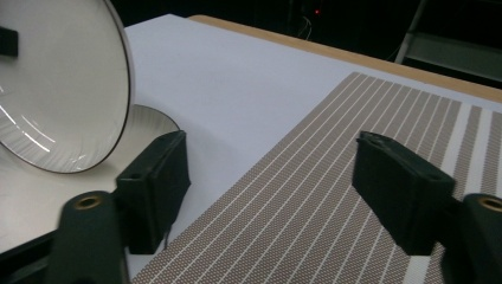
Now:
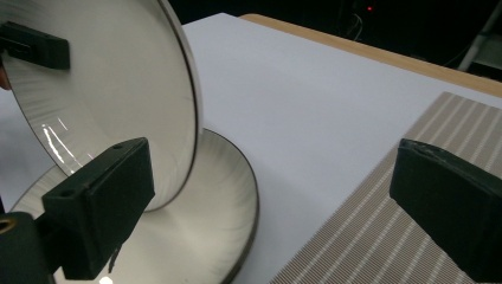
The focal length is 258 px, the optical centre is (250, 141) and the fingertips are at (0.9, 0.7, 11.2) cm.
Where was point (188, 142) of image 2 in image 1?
[122, 113]
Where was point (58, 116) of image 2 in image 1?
[0, 97]
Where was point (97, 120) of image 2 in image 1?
[40, 98]
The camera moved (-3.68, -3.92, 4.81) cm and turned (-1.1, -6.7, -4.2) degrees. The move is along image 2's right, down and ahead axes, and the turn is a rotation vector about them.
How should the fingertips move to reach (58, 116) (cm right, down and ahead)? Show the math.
Same point in image 1: (0, 97)
Lens distortion: small
With the camera's turn undone = (0, 97) rotated by (1.1, 6.7, 4.2) degrees = (55, 81)
Disparity in y = 81 - 116 = -35 px
Pixels from centre = 81 - 141 = -60 px
Depth = (focal length × move down - pixels from centre × move ahead) / disparity = (258 × (-3.92) - (-60) × 4.81) / (-35) = (-1011.36 - (-288.6)) / (-35) = -722.76 / (-35) = 20.7 cm
Right of the camera ≈ -15.6 cm
Down from the camera ≈ -2.0 cm
Offset = (right, down, depth) - fingertips = (-15.6, -2.0, 20.7) - (0.9, 0.7, 11.2) = (-16.5, -2.7, 9.5) cm
Between the fingers? no
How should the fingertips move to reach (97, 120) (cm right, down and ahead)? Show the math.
Same point in image 1: (40, 98)
Lens distortion: small
With the camera's turn undone = (40, 98) rotated by (1.1, 6.7, 4.2) degrees = (89, 84)
Disparity in y = 84 - 120 = -36 px
Pixels from centre = 84 - 141 = -57 px
Depth = (focal length × move down - pixels from centre × move ahead) / disparity = (258 × (-3.92) - (-57) × 4.81) / (-36) = (-1011.36 - (-274.17)) / (-36) = -737.19 / (-36) = 20.5 cm
Right of the camera = (x - centre x) × depth / focal length = (97 - 250) × 20.5 / 258 = -12.2 cm
Down from the camera = (y - centre y) × depth / focal length = (120 - 141) × 20.5 / 258 = -1.7 cm
Offset = (right, down, depth) - fingertips = (-12.2, -1.7, 20.5) - (0.9, 0.7, 11.2) = (-13.1, -2.4, 9.3) cm
Between the fingers? no
